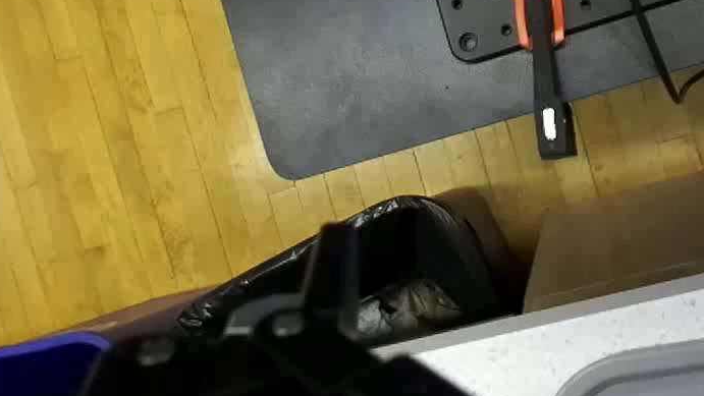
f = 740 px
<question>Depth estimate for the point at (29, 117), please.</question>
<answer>1.57 m</answer>
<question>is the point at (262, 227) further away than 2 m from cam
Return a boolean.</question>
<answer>false</answer>
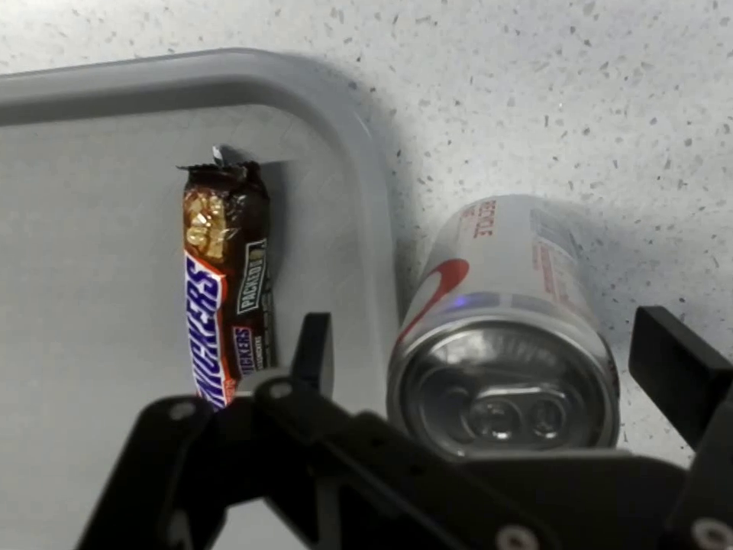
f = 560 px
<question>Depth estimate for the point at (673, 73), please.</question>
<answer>0.19 m</answer>
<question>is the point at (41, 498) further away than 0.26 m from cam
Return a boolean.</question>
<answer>true</answer>
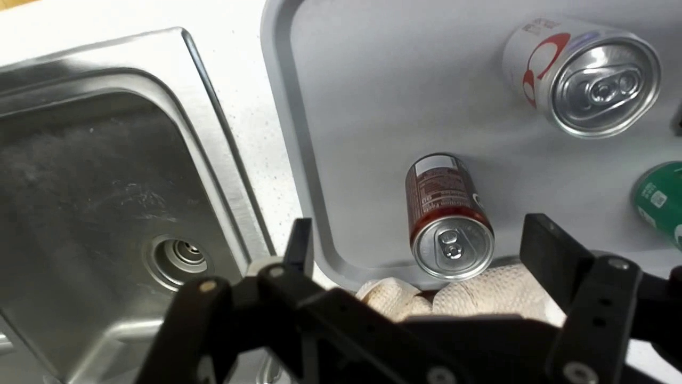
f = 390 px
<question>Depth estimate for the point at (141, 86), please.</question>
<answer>0.34 m</answer>
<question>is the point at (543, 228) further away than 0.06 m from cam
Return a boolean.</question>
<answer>true</answer>
